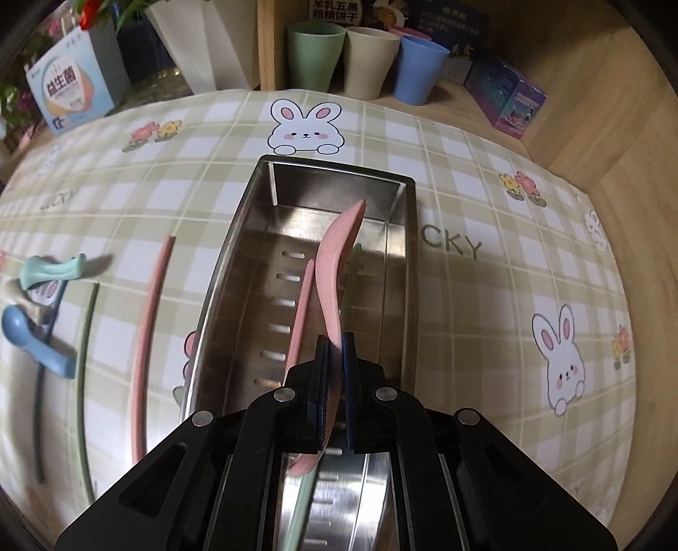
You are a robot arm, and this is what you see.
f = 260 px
1. Work out how far the spoon at column 339, row 263 is from the camera's viewpoint. No need to be exact.
The depth at the spoon at column 339, row 263 is 5 inches.
2. At what distance from the camera does the point at column 314, row 145 appear? No need to be exact.
From the viewpoint of this photo, the point at column 314, row 145 is 8 inches away.
3. How far away from the viewer does the chopstick at column 302, row 310 sit? No need to be exact.
The distance from the camera to the chopstick at column 302, row 310 is 6 inches.
4. Tell me the distance from the viewpoint to the point at column 273, row 69. No need to be exact.
Seen from the camera, the point at column 273, row 69 lies at a depth of 8 inches.
5. What's the depth of the point at column 426, row 309 in this frame? No need to be exact.
The estimated depth of the point at column 426, row 309 from the camera is 6 inches.
6. The point at column 273, row 69 from the chopstick at column 302, row 310, distance? No need to be exact.
The estimated distance from the chopstick at column 302, row 310 to the point at column 273, row 69 is 10 inches.
7. Quick one: depth of the point at column 275, row 151? No need to be exact.
The point at column 275, row 151 sits 8 inches from the camera.
8. dist the point at column 426, row 309 to the spoon at column 339, row 263? No need to be exact.
The distance separating the point at column 426, row 309 and the spoon at column 339, row 263 is roughly 3 inches.
